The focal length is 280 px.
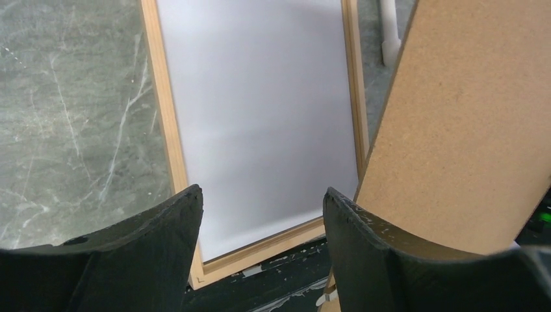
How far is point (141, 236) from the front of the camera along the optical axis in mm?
82

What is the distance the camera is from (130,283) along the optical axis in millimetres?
76

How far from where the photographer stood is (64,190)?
0.275 m

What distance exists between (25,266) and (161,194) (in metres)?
0.297

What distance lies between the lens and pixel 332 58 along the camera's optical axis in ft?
1.518

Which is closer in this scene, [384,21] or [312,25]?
[312,25]

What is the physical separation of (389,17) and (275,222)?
44.4 cm

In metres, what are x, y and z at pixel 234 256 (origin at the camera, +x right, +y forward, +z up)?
(-0.054, 0.371, -0.130)

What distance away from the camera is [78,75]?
278mm

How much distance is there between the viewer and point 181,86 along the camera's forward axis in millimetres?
332

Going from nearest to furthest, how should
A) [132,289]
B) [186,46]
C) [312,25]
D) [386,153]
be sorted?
[132,289]
[386,153]
[186,46]
[312,25]

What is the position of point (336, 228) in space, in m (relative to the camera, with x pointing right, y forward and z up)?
(0.027, 0.125, -0.031)

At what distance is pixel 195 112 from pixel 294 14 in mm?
215

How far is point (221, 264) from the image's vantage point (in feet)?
1.177

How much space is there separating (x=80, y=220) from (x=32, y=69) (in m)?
0.152

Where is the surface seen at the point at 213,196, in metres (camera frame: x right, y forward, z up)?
(-0.079, 0.360, -0.050)

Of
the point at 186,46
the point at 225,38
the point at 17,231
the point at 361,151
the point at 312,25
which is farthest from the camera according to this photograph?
the point at 361,151

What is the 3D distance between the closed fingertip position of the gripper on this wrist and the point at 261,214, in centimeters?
25.9

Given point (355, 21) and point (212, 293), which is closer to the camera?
point (212, 293)

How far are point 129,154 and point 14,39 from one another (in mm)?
139

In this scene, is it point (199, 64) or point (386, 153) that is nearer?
point (386, 153)

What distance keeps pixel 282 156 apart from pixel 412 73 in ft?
1.006

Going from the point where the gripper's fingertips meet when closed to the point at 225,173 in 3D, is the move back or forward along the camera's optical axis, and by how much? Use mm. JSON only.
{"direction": "forward", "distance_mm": 219}

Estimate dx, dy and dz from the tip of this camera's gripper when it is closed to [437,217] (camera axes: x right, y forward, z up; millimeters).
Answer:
(113, 33, -22)

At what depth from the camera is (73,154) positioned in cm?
27.8

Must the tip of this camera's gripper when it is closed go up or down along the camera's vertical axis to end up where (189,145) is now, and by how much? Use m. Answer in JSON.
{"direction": "up", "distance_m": 0.032}

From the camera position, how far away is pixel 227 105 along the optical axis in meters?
0.365
